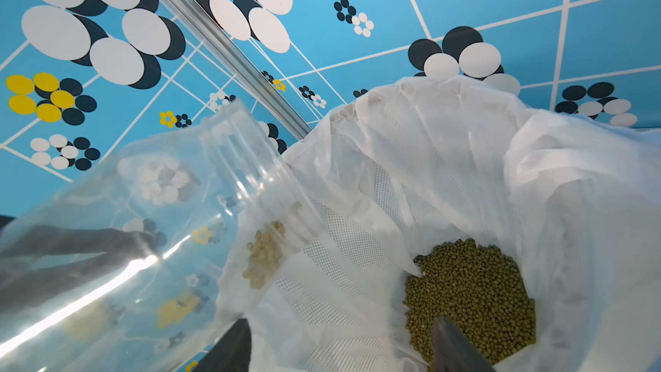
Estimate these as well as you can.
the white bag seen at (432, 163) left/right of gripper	Right
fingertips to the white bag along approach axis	15.8 cm
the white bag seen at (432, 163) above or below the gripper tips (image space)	Above
